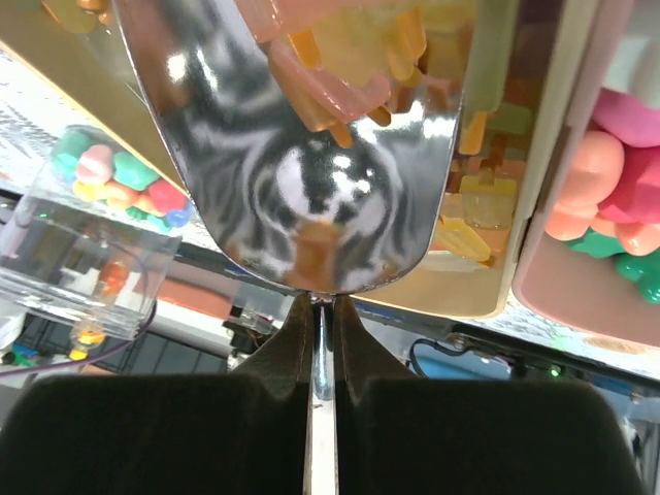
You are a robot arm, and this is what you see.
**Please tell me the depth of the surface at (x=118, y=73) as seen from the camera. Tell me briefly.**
About 9.7 cm.

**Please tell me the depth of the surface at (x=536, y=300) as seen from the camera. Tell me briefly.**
About 13.0 cm.

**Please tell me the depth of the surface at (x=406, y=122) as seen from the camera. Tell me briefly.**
About 7.7 cm.

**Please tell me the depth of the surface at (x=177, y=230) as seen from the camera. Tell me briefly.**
About 26.2 cm.

